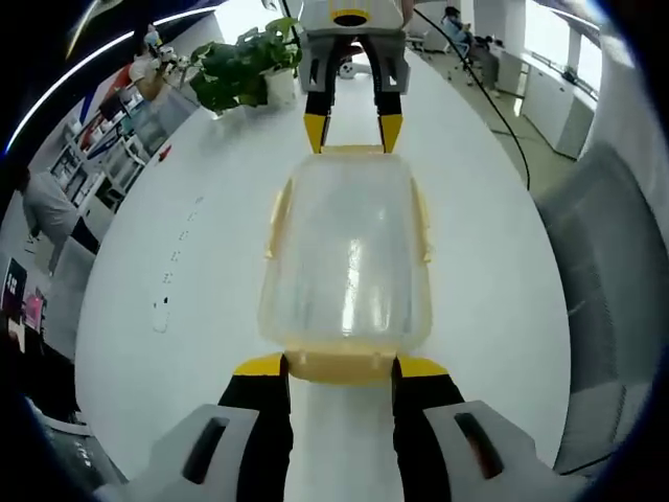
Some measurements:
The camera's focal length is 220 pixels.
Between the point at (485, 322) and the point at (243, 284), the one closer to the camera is the point at (485, 322).
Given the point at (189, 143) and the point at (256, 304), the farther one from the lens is the point at (189, 143).
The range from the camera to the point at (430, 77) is 0.52 metres.
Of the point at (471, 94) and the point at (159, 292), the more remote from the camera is the point at (471, 94).
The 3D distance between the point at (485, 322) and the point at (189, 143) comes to 0.89 metres.
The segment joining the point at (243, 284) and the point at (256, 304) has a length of 0.04 metres.
